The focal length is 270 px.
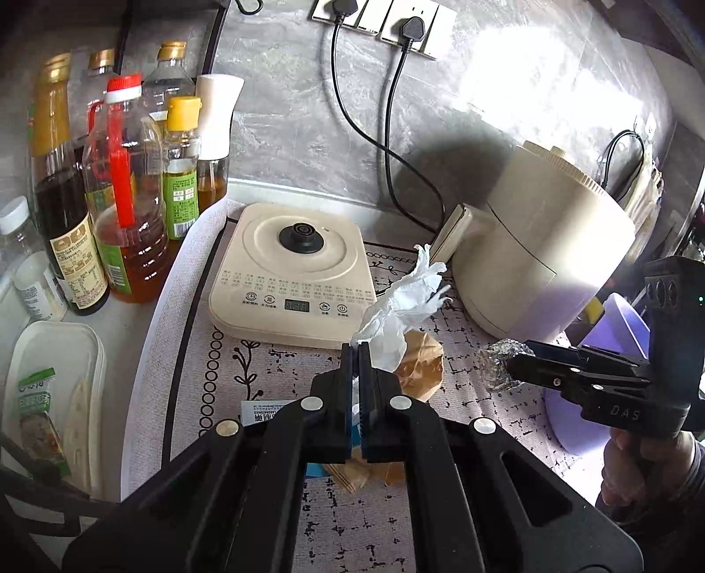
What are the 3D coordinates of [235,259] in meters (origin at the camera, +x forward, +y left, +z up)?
(0.272, 0.124, 0.025)

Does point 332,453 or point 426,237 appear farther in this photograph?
point 426,237

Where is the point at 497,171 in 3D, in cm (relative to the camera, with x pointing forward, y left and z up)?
(39.3, -25.2, 19.2)

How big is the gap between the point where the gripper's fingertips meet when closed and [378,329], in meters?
0.018

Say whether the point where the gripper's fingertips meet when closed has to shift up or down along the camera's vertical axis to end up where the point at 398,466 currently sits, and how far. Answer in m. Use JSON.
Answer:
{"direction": "down", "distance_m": 0.088}

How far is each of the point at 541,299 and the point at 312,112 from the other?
383 mm

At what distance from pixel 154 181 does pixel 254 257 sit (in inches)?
5.42

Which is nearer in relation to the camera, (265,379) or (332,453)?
(332,453)

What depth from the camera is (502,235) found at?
30.4 cm

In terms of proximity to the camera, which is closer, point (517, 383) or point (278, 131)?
point (517, 383)

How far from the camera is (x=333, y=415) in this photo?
0.251 feet

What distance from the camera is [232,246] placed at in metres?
0.287

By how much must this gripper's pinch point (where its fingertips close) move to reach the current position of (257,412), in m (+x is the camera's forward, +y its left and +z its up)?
(0.042, 0.068, -0.059)

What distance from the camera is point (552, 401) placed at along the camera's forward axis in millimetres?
258

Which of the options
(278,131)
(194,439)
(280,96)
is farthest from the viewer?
(278,131)

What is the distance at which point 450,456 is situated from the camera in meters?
0.053

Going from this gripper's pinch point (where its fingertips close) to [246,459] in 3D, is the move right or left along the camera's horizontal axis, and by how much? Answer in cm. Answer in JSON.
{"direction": "left", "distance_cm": 3.0}

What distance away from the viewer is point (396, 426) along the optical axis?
7.3cm

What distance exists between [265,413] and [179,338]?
113mm

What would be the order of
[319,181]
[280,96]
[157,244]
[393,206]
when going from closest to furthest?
[157,244] → [280,96] → [319,181] → [393,206]

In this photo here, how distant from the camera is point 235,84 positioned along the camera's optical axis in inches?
8.58

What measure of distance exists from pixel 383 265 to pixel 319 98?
254 millimetres

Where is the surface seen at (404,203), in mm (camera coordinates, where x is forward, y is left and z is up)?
(423, -86, 129)

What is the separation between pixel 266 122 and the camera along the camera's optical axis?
0.306 m

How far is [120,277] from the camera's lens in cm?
18.9

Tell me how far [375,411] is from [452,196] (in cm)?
42.5

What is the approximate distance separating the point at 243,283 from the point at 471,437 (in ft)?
0.787
